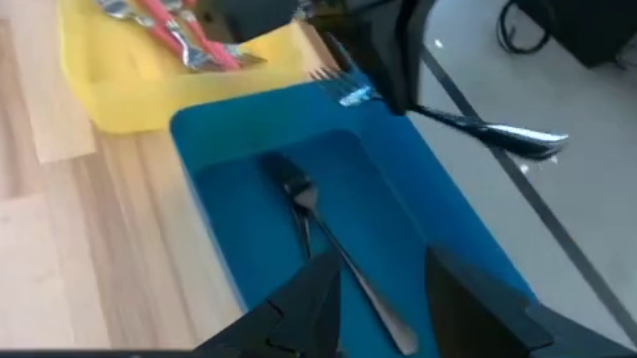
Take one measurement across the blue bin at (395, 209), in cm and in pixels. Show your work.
Actual size ≈ 18.8 cm
Opposite edges: (242, 303), (438, 163)
Size in the image = √((438 - 242)² + (303 - 163)²) = 241 px
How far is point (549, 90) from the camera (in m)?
2.003
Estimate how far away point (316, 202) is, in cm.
37.2
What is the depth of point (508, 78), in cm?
197.8
